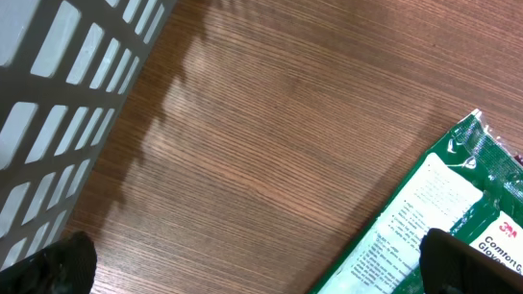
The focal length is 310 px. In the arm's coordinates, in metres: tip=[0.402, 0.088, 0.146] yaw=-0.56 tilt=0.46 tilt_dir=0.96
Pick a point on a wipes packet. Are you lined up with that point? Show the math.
Wipes packet: at (470, 193)
Spot straight below the gripper: (251, 181)
Gap right in the image ≈ 0.175 m
Gap up in the image ≈ -0.007 m
Image right, in the arm's axes = (cos(yaw), sin(yaw)) = (cos(-0.56), sin(-0.56)) = (0.847, -0.531)
Image up, in the arm's axes = (-sin(yaw), cos(yaw)) = (0.531, 0.847)
Move = gap right × image right + gap up × image up = 0.175 × (0.847, -0.531) + (-0.007) × (0.531, 0.847) = (0.145, -0.099) m
Target = tip + move = (0.402, 0.088) + (0.145, -0.099) = (0.547, -0.011) m
Distance to move = √(0.145² + (-0.099)²) = 0.176 m
Lined up (within 0.02 m)? 0.176 ≥ 0.02, so no
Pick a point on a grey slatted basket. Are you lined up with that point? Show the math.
Grey slatted basket: at (56, 25)
Spot straight below the gripper: (251, 181)
Gap right in the image ≈ -0.067 m
Gap up in the image ≈ 0.070 m
Image right, in the arm's axes = (cos(yaw), sin(yaw)) = (cos(-0.56), sin(-0.56)) = (0.847, -0.531)
Image up, in the arm's axes = (-sin(yaw), cos(yaw)) = (0.531, 0.847)
Move = gap right × image right + gap up × image up = -0.067 × (0.847, -0.531) + 0.070 × (0.531, 0.847) = (-0.020, 0.095) m
Target = tip + move = (0.402, 0.088) + (-0.020, 0.095) = (0.382, 0.183) m
Distance to move = √((-0.020)² + 0.095²) = 0.097 m
Lined up (within 0.02 m)? 0.097 ≥ 0.02, so no
